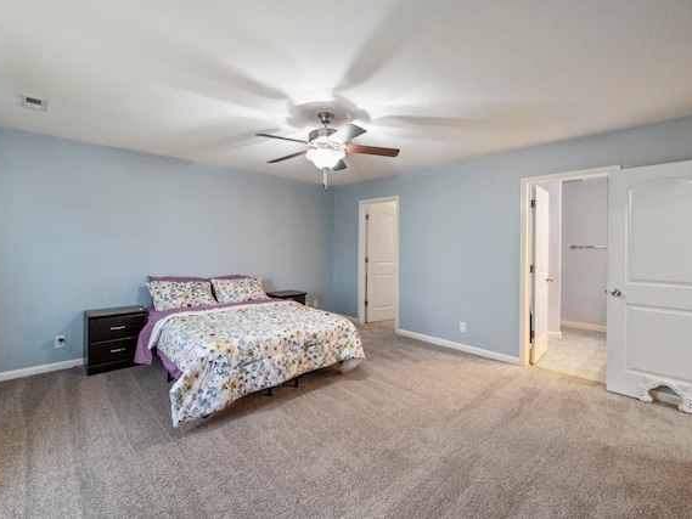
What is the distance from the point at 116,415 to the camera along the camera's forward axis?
2.44 m

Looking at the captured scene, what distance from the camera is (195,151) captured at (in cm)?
376

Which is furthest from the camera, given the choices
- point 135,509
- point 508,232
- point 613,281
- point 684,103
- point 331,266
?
point 331,266

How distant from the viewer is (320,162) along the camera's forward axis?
262cm

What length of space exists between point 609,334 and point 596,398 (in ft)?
1.96

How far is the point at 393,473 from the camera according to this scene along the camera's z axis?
6.23ft

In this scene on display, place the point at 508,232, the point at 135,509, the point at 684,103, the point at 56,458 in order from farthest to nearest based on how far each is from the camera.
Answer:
the point at 508,232 → the point at 684,103 → the point at 56,458 → the point at 135,509

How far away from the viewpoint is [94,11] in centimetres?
153

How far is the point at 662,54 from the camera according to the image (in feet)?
6.28

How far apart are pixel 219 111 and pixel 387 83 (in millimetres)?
1393

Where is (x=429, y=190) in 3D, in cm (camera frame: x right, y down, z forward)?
(116, -96, 455)

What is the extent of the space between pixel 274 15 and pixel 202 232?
3351mm

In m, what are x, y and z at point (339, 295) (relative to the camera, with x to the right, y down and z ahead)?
(-0.13, 0.68, 6.02)

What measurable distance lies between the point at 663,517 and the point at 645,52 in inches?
96.4

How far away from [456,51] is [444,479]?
243cm

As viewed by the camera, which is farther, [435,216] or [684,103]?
[435,216]

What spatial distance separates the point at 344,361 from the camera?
3.36 m

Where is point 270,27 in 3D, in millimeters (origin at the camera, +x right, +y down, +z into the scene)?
(-391, -1195, 1655)

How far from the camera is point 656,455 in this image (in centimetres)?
214

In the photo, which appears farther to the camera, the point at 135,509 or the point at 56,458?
the point at 56,458

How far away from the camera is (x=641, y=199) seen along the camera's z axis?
290cm

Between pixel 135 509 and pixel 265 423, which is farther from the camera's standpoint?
pixel 265 423

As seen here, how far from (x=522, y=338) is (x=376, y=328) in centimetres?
218
